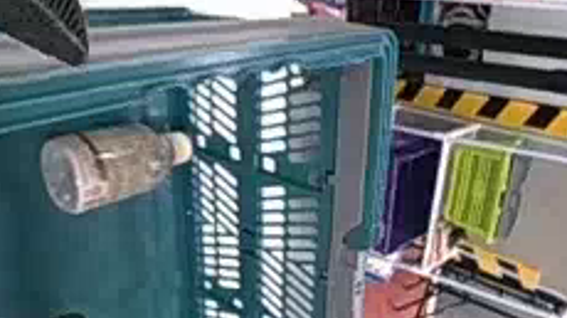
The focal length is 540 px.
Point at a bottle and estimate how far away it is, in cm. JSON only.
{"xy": [112, 163], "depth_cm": 44.5}
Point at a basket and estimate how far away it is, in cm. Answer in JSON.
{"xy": [366, 154], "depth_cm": 41.1}
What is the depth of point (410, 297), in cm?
318.4
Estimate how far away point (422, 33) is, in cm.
141.4
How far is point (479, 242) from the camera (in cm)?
229.5
